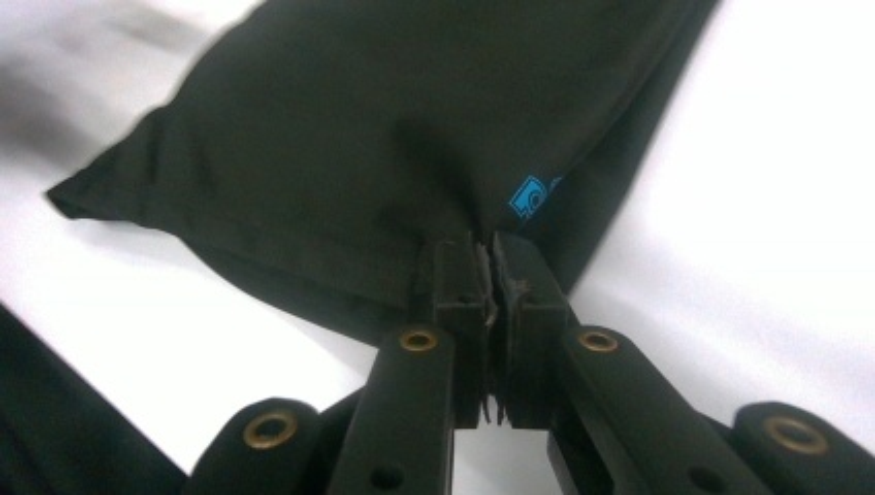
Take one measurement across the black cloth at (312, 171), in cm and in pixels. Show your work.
Physical size ≈ 22.7 cm
Opposite edges: (83, 171), (634, 171)
Size in the image = 634 − 83 = 551 px
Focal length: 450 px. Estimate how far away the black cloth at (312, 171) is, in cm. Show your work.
Depth = focal length × physical size ÷ size in the image = 450 × 22.7 ÷ 551 = 18.5 cm
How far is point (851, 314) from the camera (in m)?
0.139
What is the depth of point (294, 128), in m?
0.185
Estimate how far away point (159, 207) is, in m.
0.181
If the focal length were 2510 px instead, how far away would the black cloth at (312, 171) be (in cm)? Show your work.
Depth = focal length × physical size ÷ size in the image = 2510 × 22.7 ÷ 551 = 103.4 cm
